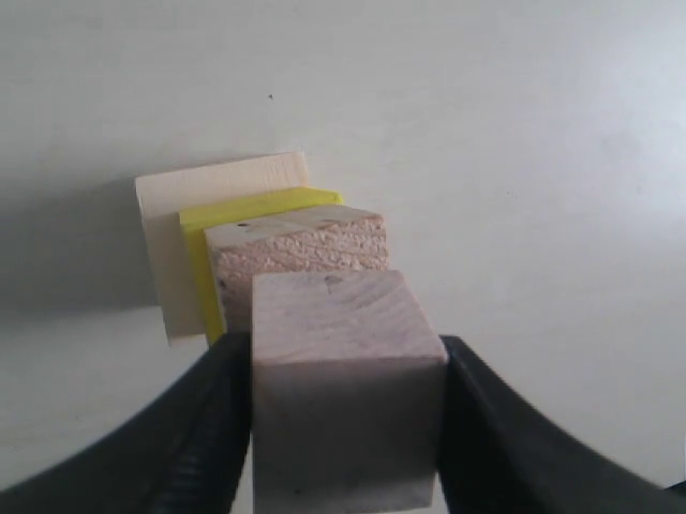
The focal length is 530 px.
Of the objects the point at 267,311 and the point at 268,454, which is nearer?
the point at 268,454

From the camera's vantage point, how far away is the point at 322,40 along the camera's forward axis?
0.329m

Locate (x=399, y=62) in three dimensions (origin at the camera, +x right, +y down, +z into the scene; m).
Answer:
(0.038, -0.112, 0.346)

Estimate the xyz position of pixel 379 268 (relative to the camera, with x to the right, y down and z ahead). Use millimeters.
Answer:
(12, 10, 156)

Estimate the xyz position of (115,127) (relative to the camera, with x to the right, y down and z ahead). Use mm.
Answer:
(-127, -59, 300)

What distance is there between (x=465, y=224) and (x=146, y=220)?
0.735 feet

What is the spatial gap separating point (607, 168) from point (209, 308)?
1.117 feet

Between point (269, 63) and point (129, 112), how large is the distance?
87mm

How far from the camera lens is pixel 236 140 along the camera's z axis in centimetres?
32.1

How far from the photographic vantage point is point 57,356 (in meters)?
0.305

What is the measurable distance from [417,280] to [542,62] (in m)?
0.179

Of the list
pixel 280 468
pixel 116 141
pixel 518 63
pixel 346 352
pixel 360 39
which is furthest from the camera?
pixel 518 63

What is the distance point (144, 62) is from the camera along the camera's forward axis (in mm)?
300

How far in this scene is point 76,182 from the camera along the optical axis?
0.975 feet

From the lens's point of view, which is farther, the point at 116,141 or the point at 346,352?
the point at 116,141

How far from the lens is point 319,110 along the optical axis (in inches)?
13.16

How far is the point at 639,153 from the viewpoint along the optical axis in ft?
1.359

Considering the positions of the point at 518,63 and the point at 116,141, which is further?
the point at 518,63

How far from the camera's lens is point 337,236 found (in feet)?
0.495

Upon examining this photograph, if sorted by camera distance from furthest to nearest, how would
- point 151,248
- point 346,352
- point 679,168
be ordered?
point 679,168 → point 151,248 → point 346,352

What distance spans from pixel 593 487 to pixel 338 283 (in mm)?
72

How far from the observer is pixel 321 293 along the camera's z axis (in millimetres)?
121

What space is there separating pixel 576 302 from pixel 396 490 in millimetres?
394
